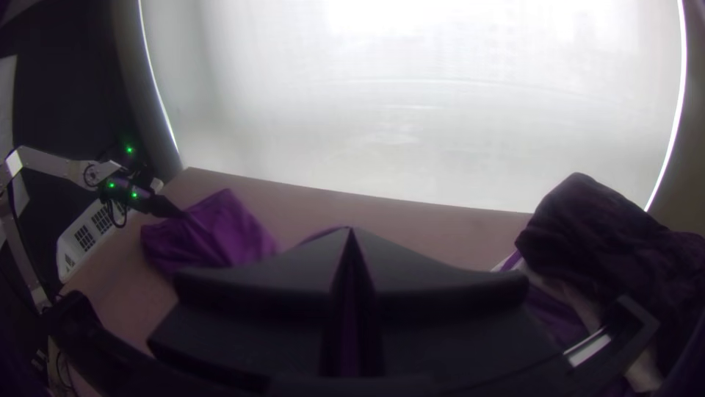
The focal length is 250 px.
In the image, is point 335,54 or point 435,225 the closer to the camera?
point 435,225

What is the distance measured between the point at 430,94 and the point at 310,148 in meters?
0.355

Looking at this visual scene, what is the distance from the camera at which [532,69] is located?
378 millimetres

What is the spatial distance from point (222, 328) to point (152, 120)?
1.476 m

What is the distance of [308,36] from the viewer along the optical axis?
52.5cm

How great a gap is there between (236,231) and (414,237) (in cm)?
34.4

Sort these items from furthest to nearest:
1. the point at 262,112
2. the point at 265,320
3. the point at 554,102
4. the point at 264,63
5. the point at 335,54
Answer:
the point at 262,112, the point at 264,63, the point at 335,54, the point at 554,102, the point at 265,320

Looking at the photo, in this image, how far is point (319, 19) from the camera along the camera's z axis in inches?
19.49

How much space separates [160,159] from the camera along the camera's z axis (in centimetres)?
117.7

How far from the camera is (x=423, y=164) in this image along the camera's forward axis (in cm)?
57.8

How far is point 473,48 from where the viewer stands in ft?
1.352

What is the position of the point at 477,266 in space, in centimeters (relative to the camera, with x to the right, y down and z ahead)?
(18.9, 14.8, 32.9)

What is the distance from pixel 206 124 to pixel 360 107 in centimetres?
61.6

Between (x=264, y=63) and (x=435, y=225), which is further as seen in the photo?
(x=264, y=63)

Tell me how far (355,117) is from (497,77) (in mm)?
333

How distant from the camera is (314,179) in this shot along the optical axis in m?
0.739

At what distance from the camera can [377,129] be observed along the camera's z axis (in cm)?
58.0

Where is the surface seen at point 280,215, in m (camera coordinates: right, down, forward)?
(-0.150, 0.097, 0.499)

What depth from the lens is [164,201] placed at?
0.411 meters

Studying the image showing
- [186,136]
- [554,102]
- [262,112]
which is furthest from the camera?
[186,136]

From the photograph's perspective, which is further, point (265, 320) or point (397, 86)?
point (397, 86)

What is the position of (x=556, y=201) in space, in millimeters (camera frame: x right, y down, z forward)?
(217, 35, 203)

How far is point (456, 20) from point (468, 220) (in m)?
0.381
